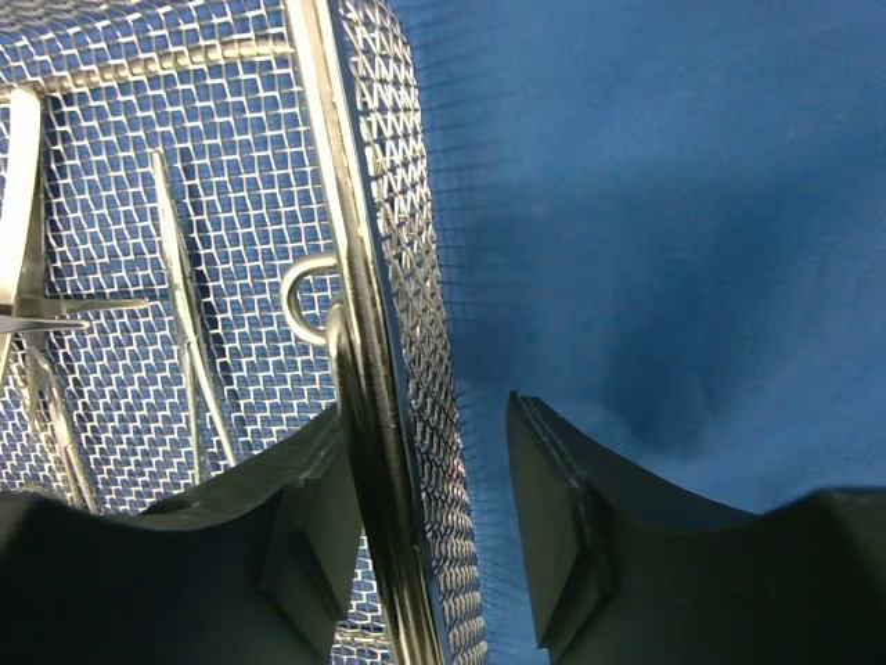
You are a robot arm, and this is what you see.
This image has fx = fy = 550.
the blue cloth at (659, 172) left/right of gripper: right
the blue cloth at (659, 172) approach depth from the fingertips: 3.0 centimetres
